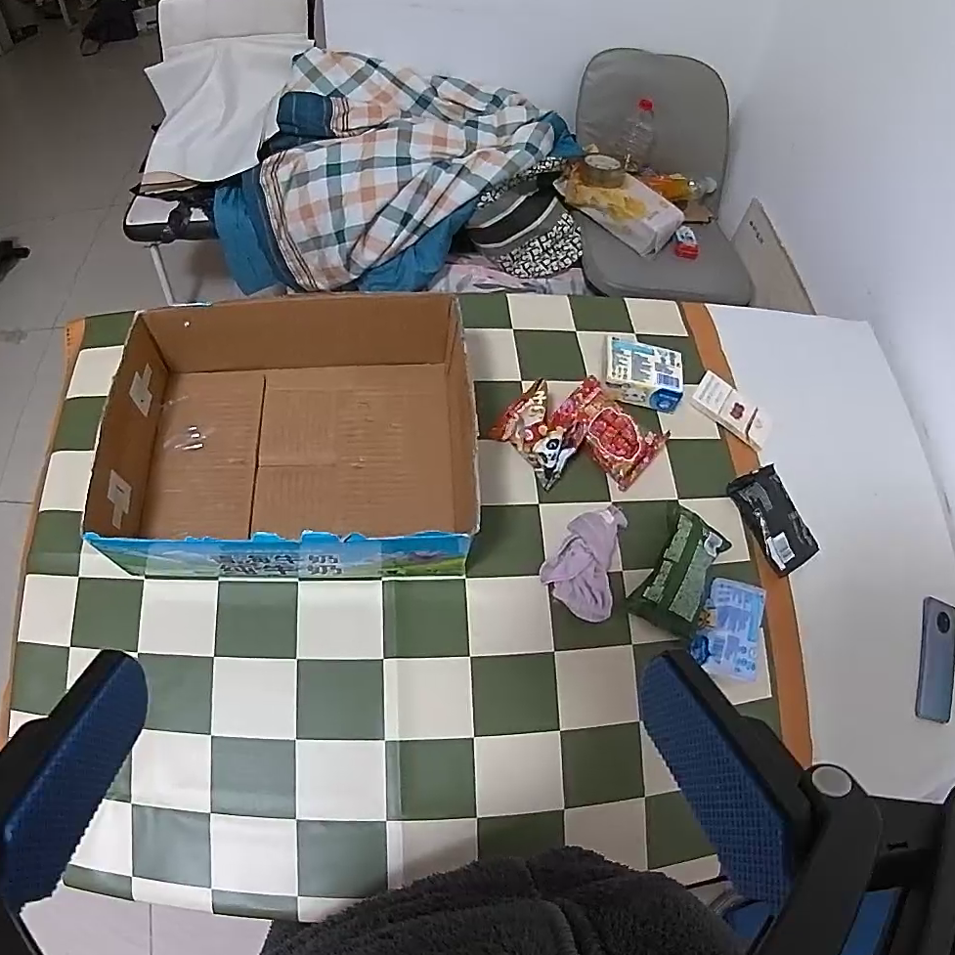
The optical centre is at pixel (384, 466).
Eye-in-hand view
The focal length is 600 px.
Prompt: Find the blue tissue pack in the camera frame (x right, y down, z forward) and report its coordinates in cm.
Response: (31.5, 13.7, 48.5)

